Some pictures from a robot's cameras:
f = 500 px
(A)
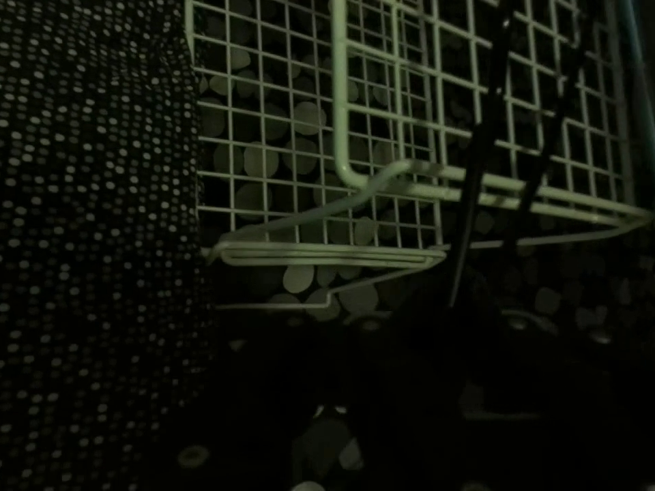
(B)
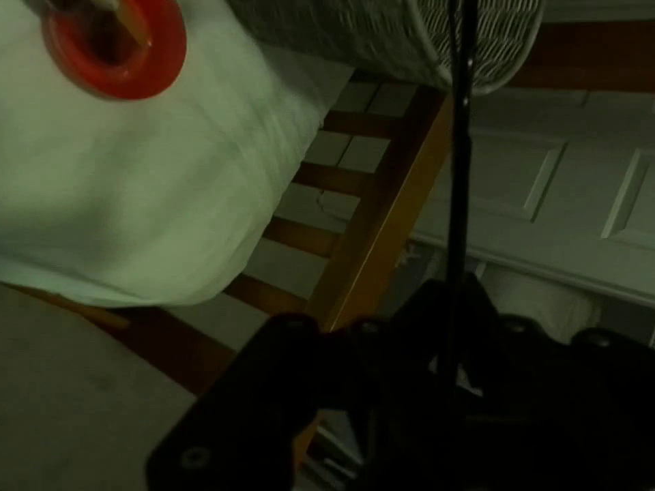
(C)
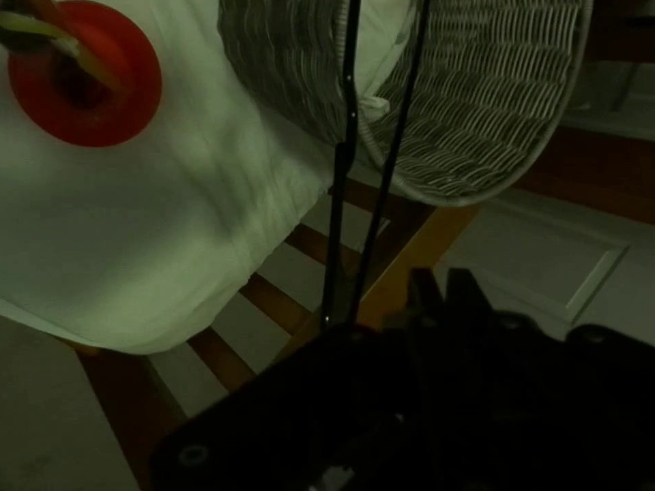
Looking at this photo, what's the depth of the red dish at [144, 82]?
483 mm
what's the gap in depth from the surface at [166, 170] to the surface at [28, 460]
811 mm
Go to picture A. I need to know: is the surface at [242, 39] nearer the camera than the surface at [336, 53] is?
no
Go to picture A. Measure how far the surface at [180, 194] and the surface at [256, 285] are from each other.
249 mm
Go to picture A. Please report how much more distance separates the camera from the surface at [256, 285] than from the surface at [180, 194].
235 mm
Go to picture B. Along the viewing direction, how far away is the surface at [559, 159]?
1406 mm
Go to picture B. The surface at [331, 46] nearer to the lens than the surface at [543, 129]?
yes
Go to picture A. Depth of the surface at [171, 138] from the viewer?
340 mm
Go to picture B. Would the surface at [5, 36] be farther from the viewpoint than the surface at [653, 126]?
no
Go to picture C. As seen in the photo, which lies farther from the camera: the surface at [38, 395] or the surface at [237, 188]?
the surface at [38, 395]
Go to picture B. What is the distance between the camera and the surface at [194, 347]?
707 mm
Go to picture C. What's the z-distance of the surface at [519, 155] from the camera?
462 mm
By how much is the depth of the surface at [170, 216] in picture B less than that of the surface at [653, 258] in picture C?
644 mm
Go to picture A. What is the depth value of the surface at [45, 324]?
264 mm
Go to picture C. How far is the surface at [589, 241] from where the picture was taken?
1332 mm
